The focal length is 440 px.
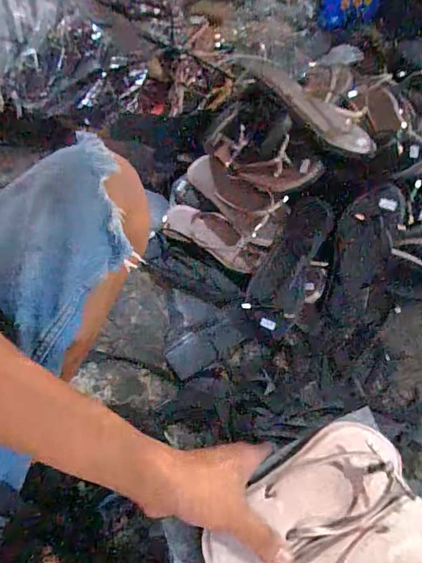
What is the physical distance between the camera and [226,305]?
0.74 metres

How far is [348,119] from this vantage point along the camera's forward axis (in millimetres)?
706

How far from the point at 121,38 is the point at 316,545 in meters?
1.07

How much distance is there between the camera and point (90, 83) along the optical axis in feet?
3.53

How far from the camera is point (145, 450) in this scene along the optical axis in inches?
13.34

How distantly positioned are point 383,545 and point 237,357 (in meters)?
0.36

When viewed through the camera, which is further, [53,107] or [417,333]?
[53,107]

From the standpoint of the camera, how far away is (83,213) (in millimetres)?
402

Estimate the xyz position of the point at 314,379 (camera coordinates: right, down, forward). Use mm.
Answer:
(169, 159, 693)

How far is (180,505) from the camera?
34.1 cm

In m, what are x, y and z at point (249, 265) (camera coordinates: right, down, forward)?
(0.069, -0.027, 0.760)

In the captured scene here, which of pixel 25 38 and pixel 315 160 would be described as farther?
pixel 25 38

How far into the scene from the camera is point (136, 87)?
1.06 metres

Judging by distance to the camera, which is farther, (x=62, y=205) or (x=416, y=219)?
(x=416, y=219)

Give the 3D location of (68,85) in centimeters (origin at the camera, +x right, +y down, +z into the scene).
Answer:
(-34.2, -46.9, 108.9)

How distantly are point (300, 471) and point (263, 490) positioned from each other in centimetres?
4.1

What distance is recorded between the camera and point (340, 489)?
40.7 cm

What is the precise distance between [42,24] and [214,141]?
0.65 metres

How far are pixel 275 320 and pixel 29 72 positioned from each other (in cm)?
84.7

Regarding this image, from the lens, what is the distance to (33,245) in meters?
0.41

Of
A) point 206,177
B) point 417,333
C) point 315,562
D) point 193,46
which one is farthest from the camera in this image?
point 193,46

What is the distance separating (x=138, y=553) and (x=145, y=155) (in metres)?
0.90

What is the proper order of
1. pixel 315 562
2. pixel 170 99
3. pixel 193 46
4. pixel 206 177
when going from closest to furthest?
pixel 315 562
pixel 206 177
pixel 170 99
pixel 193 46
